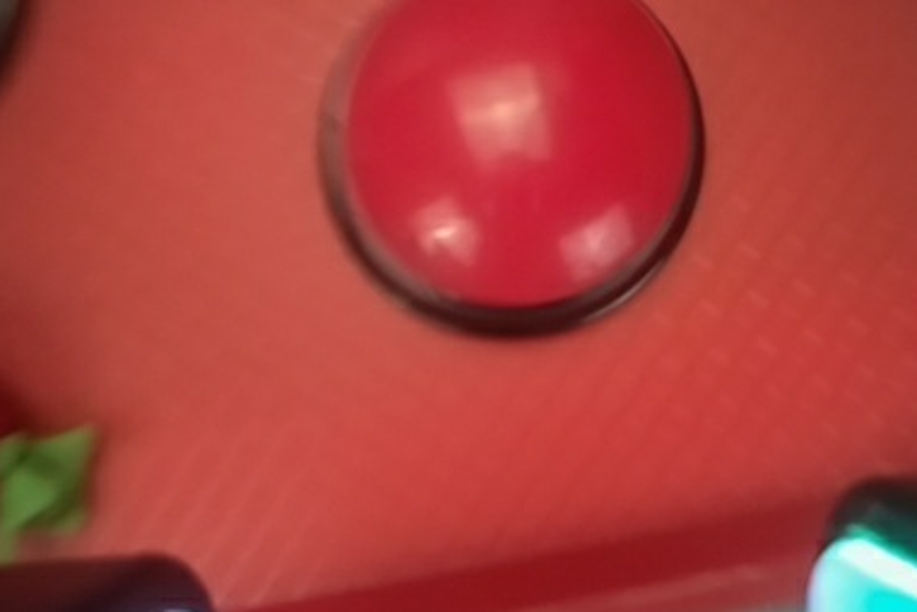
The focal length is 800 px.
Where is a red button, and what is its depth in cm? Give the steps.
Location: (513, 109)
Edges: (366, 31), (663, 254)
Apparent size = √((663 − 366)² + (254 − 31)²) = 371 px
Physical size ≈ 7.6 cm
Distance = focal length × physical size / apparent size = 800 × 7.6 / 371 = 16.4 cm
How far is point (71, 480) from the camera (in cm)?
18.3
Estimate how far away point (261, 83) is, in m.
0.191
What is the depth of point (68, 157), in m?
0.191
